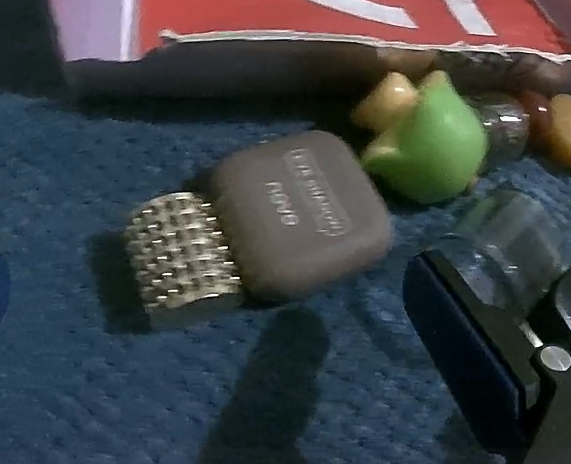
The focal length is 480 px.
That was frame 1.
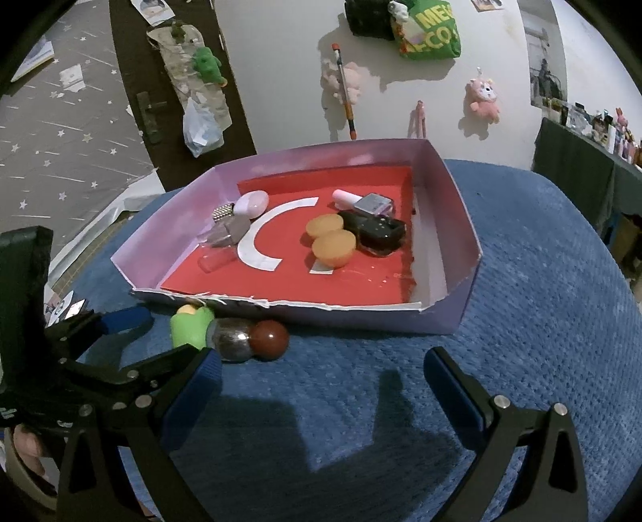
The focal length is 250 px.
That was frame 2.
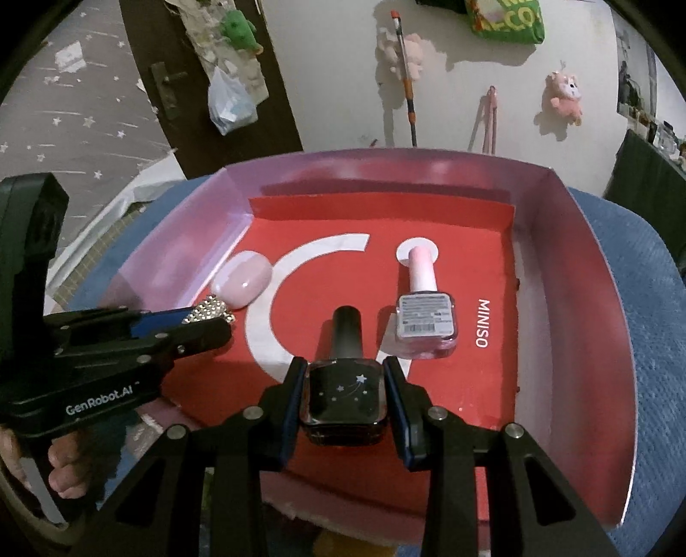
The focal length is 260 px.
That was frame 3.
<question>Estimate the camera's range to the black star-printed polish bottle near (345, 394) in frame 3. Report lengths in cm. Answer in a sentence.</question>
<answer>The distance from the camera to the black star-printed polish bottle near (345, 394) in frame 3 is 9.8 cm.</answer>
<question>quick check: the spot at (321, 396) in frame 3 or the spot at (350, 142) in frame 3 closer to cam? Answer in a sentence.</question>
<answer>Comparing the spot at (321, 396) in frame 3 with the spot at (350, 142) in frame 3, the nearer to the camera is the spot at (321, 396) in frame 3.</answer>
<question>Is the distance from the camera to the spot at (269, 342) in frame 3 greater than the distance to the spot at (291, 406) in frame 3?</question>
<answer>yes</answer>
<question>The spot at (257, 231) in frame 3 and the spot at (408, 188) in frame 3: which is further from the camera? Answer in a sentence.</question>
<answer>Of the two, the spot at (257, 231) in frame 3 and the spot at (408, 188) in frame 3, the farther is the spot at (257, 231) in frame 3.</answer>
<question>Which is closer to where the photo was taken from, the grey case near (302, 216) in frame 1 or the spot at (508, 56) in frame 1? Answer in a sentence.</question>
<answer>Between the grey case near (302, 216) in frame 1 and the spot at (508, 56) in frame 1, the one that comes first in depth is the grey case near (302, 216) in frame 1.</answer>
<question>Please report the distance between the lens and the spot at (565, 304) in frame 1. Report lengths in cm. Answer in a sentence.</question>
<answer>The range from the camera to the spot at (565, 304) in frame 1 is 14.3 cm.</answer>
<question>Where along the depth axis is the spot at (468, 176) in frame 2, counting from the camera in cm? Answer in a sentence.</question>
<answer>The spot at (468, 176) in frame 2 is at a depth of 30.2 cm.</answer>
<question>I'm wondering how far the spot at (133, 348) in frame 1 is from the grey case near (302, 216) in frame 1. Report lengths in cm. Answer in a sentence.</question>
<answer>A straight line from the grey case near (302, 216) in frame 1 to the spot at (133, 348) in frame 1 would be 5.9 cm long.</answer>
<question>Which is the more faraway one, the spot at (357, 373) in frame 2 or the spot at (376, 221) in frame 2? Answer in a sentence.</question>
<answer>Of the two, the spot at (357, 373) in frame 2 and the spot at (376, 221) in frame 2, the farther is the spot at (376, 221) in frame 2.</answer>
